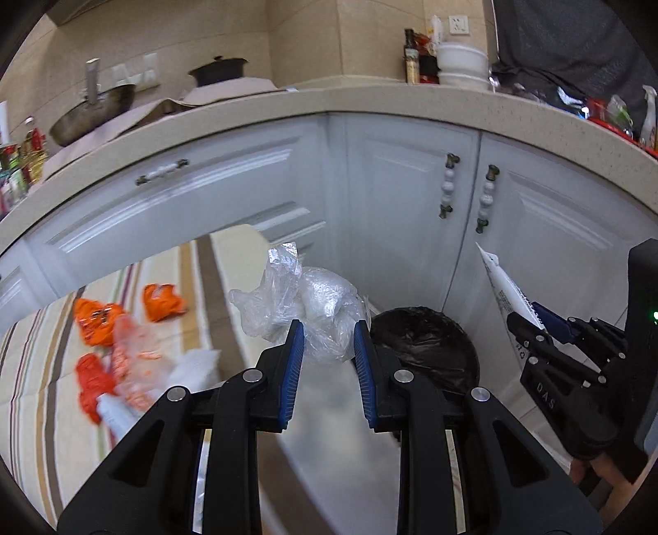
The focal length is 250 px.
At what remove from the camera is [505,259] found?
36.6cm

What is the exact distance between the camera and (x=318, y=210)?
719mm

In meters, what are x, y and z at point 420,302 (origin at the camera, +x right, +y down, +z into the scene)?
(0.227, 0.090, 0.603)

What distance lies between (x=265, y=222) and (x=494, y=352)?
2.103 ft

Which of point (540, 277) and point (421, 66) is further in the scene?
point (421, 66)

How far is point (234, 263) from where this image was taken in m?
0.329

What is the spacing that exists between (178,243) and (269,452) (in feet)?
1.675

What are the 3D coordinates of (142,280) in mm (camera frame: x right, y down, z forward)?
(-292, 22, 314)

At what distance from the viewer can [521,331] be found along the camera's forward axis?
0.149m

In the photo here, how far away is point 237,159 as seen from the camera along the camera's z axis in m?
0.505

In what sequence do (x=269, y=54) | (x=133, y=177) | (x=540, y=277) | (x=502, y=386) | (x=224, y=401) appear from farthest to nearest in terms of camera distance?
(x=269, y=54) > (x=502, y=386) > (x=133, y=177) > (x=540, y=277) > (x=224, y=401)

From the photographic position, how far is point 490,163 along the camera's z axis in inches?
12.61

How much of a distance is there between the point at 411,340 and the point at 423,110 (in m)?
0.477

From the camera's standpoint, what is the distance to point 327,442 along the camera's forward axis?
14.8 cm

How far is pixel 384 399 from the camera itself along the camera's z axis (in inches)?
2.71

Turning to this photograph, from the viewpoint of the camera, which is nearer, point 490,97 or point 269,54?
point 490,97

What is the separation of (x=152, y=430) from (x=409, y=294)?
636 mm

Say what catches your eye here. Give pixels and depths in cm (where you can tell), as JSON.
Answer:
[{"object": "white tube-shaped packet", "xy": [110, 414]}, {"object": "white cabinets", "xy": [411, 197], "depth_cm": 49.3}, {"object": "striped table", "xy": [49, 395]}, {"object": "crumpled clear plastic bag", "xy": [304, 304]}]
